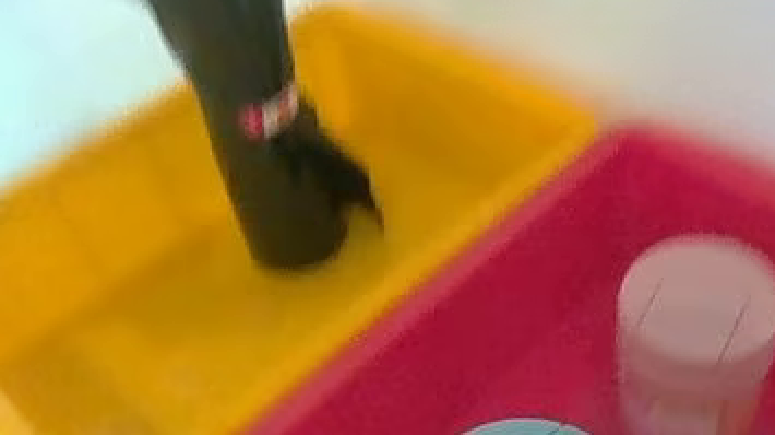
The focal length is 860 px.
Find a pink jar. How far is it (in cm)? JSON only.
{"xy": [699, 296], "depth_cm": 26.1}
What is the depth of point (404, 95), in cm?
41.3
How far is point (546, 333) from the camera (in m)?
0.353
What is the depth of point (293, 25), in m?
0.412
